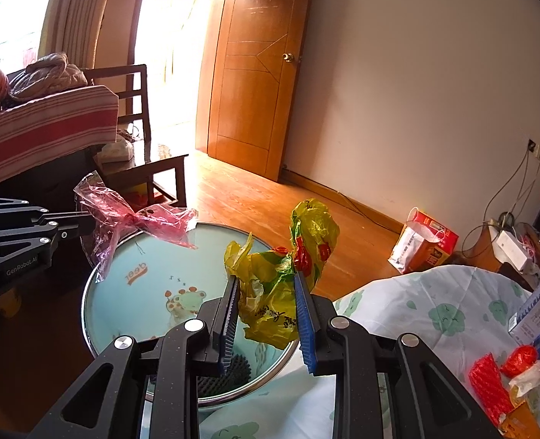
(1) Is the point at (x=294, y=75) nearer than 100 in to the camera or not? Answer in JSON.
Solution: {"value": true}
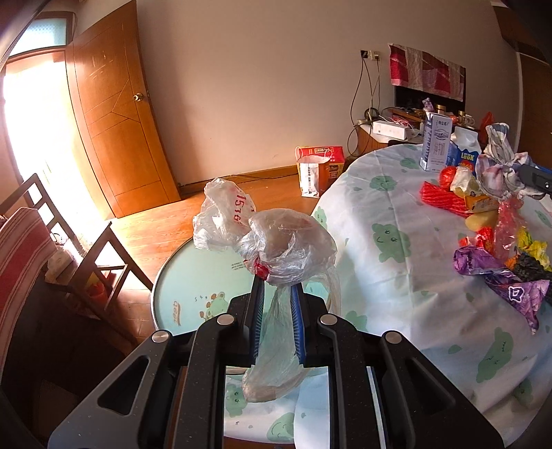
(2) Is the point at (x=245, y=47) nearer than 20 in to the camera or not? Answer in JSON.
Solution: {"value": false}
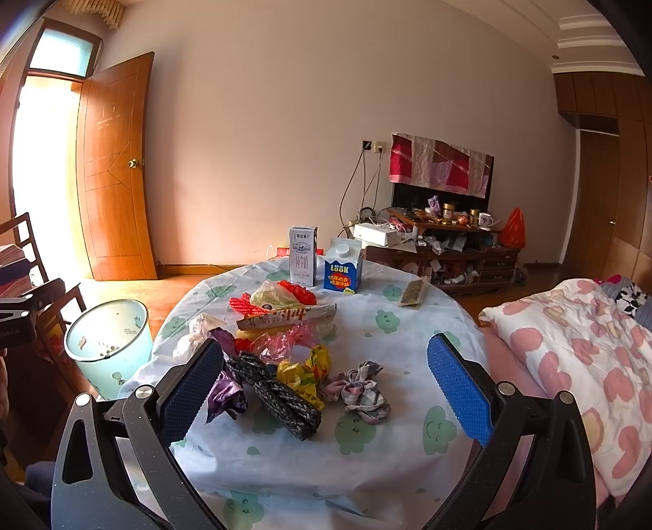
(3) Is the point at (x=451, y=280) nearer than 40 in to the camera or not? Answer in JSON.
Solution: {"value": false}
